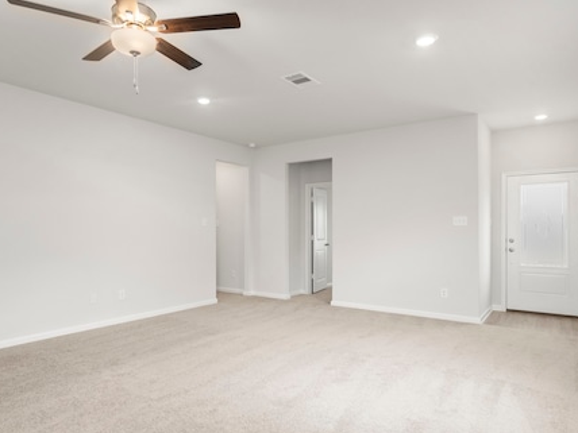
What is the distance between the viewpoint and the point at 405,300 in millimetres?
5708

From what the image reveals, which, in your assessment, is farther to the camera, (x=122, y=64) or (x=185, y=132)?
(x=185, y=132)

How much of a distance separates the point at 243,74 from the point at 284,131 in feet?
7.47

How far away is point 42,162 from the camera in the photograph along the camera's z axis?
4218 millimetres

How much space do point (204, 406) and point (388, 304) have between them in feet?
12.5

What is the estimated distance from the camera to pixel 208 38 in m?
3.06

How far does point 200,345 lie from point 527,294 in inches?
193

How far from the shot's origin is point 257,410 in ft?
8.47

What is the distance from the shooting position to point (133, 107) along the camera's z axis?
4.78 m

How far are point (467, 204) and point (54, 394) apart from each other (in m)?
5.07

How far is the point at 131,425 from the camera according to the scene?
2.34 metres

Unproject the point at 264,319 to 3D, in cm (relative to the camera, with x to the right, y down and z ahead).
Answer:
(-36, 142, 530)

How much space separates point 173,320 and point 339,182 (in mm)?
3276

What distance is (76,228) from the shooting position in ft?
14.8

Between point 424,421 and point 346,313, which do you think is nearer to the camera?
point 424,421

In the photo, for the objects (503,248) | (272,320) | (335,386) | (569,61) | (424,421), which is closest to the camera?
(424,421)

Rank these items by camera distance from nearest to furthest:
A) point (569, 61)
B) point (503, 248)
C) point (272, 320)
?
point (569, 61) → point (272, 320) → point (503, 248)

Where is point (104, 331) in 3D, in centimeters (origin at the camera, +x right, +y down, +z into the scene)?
(-222, 138, 450)

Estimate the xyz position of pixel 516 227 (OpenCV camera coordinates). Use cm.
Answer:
(339, 18, 613)

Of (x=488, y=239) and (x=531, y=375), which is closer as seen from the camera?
(x=531, y=375)

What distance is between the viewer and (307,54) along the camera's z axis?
3.43 m

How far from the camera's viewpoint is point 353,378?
3.20 meters

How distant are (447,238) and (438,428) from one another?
3.41 m
